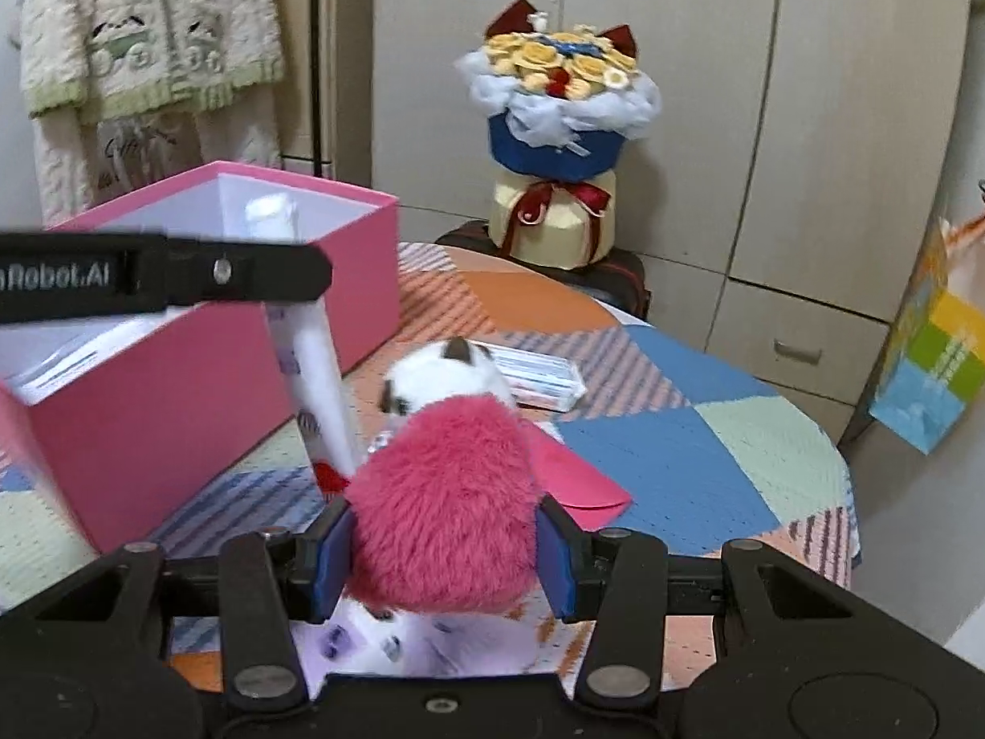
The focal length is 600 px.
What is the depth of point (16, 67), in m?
1.141
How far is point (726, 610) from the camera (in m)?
0.078
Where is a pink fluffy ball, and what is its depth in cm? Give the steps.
Position in the image: (442, 504)
Endpoints: (350, 504), (536, 504)
Size in the image = 536 - 350 = 186 px
Real size ~ 4.2 cm
Distance = focal length * real size / size in the image = 600 * 4.2 / 186 = 13.5 cm
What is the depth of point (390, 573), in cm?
12.4
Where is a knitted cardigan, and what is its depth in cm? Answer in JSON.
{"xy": [148, 7], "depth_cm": 85.9}
